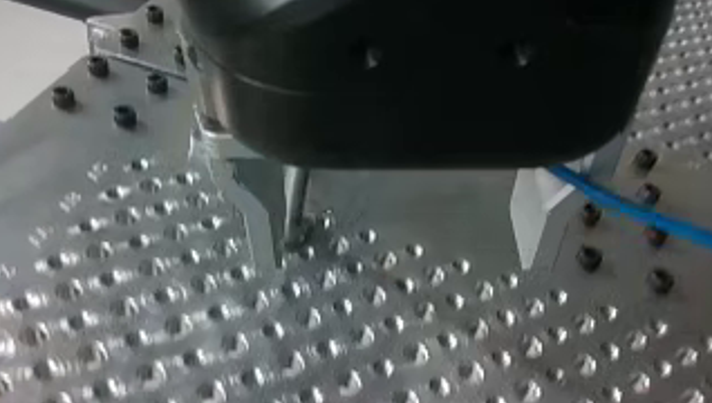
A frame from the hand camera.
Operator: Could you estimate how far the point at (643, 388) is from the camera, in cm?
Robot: 25.0 cm
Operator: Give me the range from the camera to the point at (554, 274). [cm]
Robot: 28.6 cm
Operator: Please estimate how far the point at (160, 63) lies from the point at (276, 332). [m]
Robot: 0.176 m
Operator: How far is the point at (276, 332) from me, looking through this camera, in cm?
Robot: 24.0 cm
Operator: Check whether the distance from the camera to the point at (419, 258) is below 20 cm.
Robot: No
